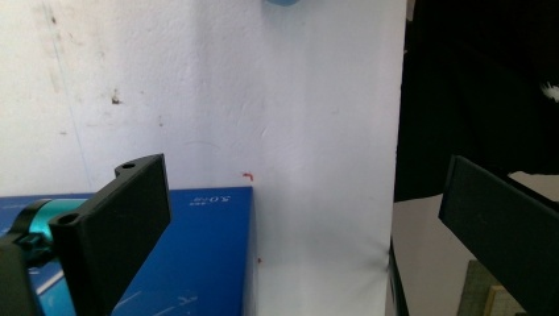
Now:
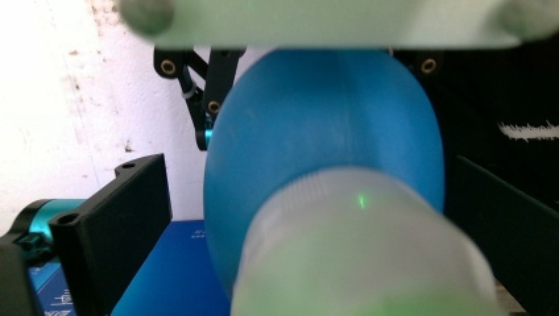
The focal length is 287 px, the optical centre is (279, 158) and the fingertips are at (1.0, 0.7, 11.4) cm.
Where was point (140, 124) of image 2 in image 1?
[130, 69]
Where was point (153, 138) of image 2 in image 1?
[146, 88]
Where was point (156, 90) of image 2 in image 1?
[150, 27]
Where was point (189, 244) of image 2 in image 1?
[188, 212]
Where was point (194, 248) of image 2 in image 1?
[194, 217]
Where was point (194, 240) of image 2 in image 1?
[193, 207]
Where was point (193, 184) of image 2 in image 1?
[192, 146]
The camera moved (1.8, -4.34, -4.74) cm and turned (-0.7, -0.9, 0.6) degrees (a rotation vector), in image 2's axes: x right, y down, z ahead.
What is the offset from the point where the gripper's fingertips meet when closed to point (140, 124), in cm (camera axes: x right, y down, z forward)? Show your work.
Same point in image 1: (130, 69)
Lens distortion: small
Corrected for the turn = (130, 69) rotated by (0.7, 0.9, -0.6) degrees = (134, 67)
Parallax in y = 67 - 124 = -57 px
Pixels from centre = 67 - 158 = -91 px
Depth = (focal length · move down - pixels from centre · move ahead) / parallax = (287 · (-4.34) - (-91) · (-4.74)) / (-57) = (-1245.58 - 431.34) / (-57) = -1676.92 / (-57) = 29.4 cm
Right of the camera = (x - centre x) · depth / focal length = (140 - 279) · 29.4 / 287 = -14.2 cm
Down from the camera = (y - centre y) · depth / focal length = (124 - 158) · 29.4 / 287 = -3.5 cm
Offset = (right, down, depth) - fingertips = (-14.2, -3.5, 29.4) - (1.0, 0.7, 11.4) = (-15.2, -4.2, 18.0) cm
Between the fingers? no
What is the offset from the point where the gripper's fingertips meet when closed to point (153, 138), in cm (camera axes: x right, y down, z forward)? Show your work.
Same point in image 1: (146, 88)
Lens distortion: small
Corrected for the turn = (146, 88) rotated by (0.7, 0.9, -0.6) degrees = (150, 86)
Parallax in y = 86 - 138 = -52 px
Pixels from centre = 86 - 158 = -72 px
Depth = (focal length · move down - pixels from centre · move ahead) / parallax = (287 · (-4.34) - (-72) · (-4.74)) / (-52) = (-1245.58 - 341.28) / (-52) = -1586.86 / (-52) = 30.5 cm
Right of the camera = (x - centre x) · depth / focal length = (153 - 279) · 30.5 / 287 = -13.4 cm
Down from the camera = (y - centre y) · depth / focal length = (138 - 158) · 30.5 / 287 = -2.1 cm
Offset = (right, down, depth) - fingertips = (-13.4, -2.1, 30.5) - (1.0, 0.7, 11.4) = (-14.4, -2.8, 19.1) cm
Between the fingers? no
